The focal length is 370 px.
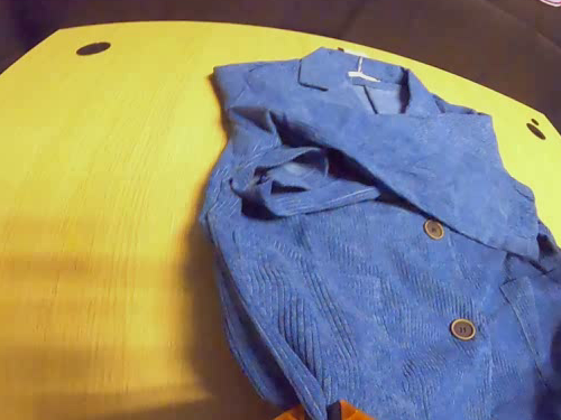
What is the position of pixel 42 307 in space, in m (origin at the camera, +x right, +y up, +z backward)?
(-0.190, -0.072, -0.228)

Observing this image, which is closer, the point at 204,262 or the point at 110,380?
the point at 110,380

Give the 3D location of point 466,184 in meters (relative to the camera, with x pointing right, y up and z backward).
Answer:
(0.195, 0.040, -0.351)

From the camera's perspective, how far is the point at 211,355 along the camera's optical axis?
227 millimetres

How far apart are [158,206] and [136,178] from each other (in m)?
0.047

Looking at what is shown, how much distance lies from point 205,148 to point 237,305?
225 millimetres

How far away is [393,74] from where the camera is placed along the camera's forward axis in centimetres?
52.9

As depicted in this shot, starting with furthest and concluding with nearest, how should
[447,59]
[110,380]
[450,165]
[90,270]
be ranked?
1. [447,59]
2. [450,165]
3. [90,270]
4. [110,380]

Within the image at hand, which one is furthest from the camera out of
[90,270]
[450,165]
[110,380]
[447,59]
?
[447,59]

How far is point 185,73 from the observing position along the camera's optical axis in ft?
1.524

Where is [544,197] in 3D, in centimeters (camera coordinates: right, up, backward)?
(39.3, 4.6, -44.3)

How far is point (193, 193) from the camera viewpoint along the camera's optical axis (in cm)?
32.2

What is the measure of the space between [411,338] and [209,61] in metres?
0.497

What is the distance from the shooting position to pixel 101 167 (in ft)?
1.078

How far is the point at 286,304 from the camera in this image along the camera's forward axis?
18.6 cm

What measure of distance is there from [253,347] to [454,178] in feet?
0.968

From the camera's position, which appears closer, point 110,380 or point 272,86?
point 110,380

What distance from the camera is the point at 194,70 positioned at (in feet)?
1.555

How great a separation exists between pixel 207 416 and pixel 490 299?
0.247 metres

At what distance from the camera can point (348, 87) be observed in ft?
1.592

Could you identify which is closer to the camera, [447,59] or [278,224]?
[278,224]

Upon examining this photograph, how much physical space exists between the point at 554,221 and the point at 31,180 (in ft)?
2.135

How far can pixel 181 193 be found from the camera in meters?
0.320
